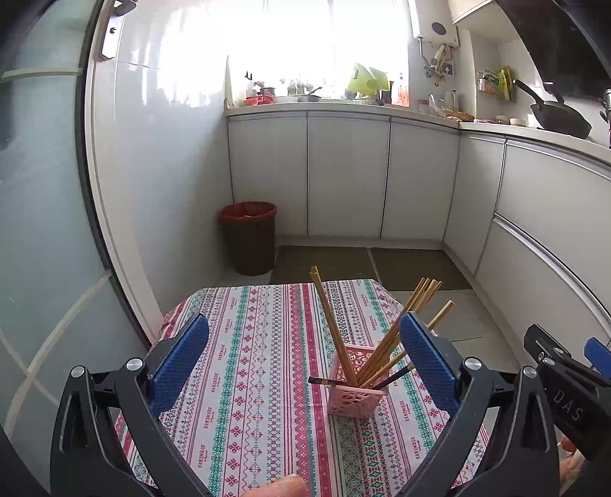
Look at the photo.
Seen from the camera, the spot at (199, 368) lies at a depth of 36.2 centimeters.
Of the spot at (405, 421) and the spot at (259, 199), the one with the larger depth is the spot at (259, 199).
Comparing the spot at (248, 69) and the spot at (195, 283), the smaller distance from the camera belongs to the spot at (195, 283).
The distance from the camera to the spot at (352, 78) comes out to 109.7 centimeters.
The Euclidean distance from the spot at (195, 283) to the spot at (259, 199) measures 55.6 centimeters.
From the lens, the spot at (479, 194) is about 83.0 centimeters away.
